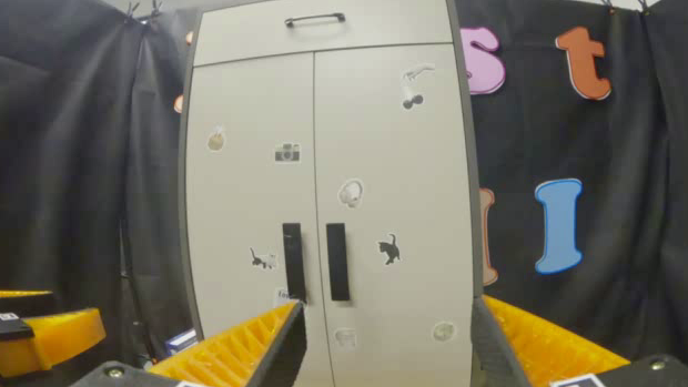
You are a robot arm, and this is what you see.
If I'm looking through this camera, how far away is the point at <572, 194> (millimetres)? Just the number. 893
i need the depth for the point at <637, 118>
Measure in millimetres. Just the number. 850
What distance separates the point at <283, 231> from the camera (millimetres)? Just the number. 586
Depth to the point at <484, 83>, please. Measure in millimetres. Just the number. 889
